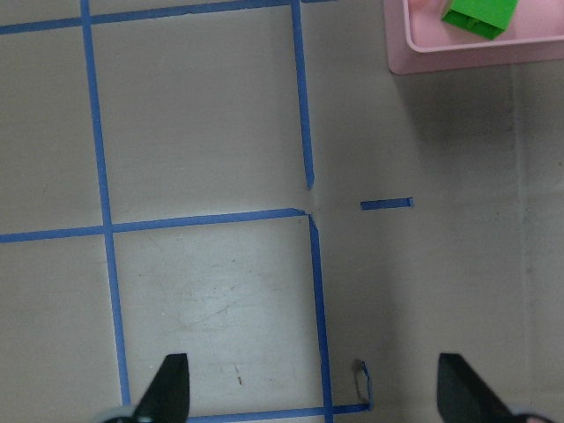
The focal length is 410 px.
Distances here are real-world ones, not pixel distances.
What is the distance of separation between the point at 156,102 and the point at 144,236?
0.156 metres

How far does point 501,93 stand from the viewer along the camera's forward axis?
1.518 ft

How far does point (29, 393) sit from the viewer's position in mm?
489

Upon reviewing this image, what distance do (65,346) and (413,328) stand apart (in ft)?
1.359

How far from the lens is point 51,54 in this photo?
0.469 m

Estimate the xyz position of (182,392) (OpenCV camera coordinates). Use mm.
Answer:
(-35, 61, 137)

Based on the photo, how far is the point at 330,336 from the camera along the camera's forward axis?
48.0 centimetres

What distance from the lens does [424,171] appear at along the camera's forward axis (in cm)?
46.8

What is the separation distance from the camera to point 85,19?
0.466 m

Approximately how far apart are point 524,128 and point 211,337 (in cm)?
43.7

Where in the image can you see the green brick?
(480, 13)

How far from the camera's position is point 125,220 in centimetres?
47.8

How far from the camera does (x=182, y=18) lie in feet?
1.520

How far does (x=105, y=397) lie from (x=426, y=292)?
0.403m

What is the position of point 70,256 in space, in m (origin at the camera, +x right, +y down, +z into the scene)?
(-0.255, 0.053, 0.481)
